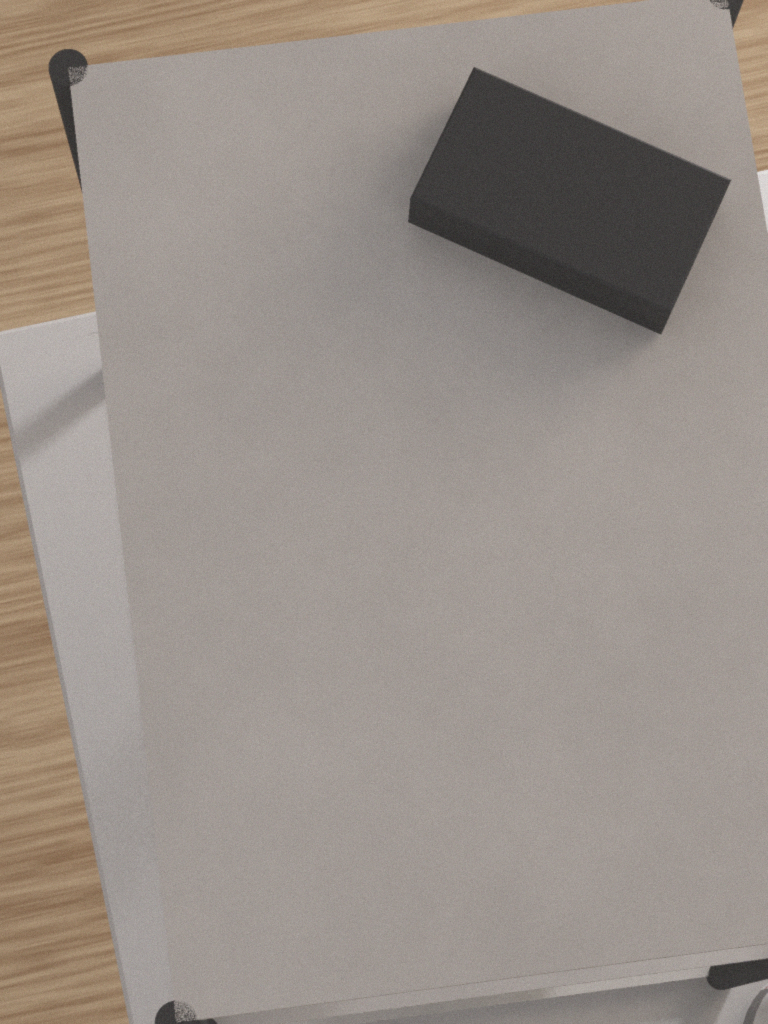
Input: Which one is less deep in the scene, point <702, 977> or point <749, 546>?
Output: Point <749, 546>, it seems.
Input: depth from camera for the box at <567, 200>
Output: Roughly 757 mm.
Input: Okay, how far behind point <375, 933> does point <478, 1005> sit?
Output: Something like 304 mm.
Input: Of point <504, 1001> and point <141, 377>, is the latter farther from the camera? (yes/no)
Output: No.
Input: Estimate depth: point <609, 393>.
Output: Approximately 768 mm.
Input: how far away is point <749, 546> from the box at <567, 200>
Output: 114 mm
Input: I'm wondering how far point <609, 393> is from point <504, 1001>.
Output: The distance is about 355 mm.
